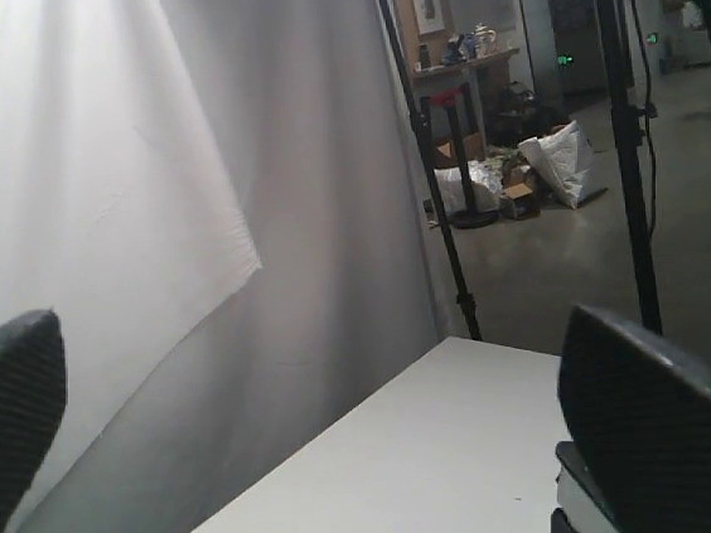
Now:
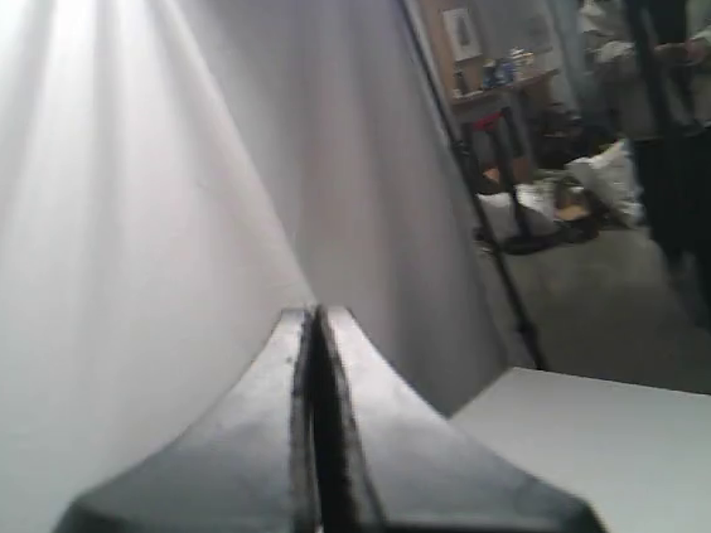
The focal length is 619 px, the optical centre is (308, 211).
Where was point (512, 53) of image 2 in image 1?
[476, 29]
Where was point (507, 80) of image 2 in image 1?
[469, 56]
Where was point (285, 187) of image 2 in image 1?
[238, 145]
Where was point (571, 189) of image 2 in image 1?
[520, 168]
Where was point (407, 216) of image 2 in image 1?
[360, 183]
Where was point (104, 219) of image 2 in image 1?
[43, 165]
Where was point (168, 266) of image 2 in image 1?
[110, 218]
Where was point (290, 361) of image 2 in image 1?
moved
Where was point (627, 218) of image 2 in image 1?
[568, 198]
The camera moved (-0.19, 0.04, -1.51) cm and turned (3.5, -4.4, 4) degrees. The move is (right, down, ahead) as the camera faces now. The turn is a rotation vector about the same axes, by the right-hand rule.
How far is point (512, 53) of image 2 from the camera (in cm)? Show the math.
Same point in image 1: (476, 29)
Lens distortion: small
Without the rotation = (476, 29) rotated by (-3.5, 4.4, -4) degrees = (513, 53)
Disparity in x = 513 - 512 = 1 px, too small to triangulate
Depth by eye: about 309.3 cm
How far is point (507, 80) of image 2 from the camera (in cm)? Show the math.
Same point in image 1: (469, 56)
Lens distortion: small
Without the rotation = (469, 56) rotated by (-3.5, 4.4, -4) degrees = (508, 80)
Disparity in x = 508 - 507 = 1 px, too small to triangulate
Depth by eye: about 307.6 cm
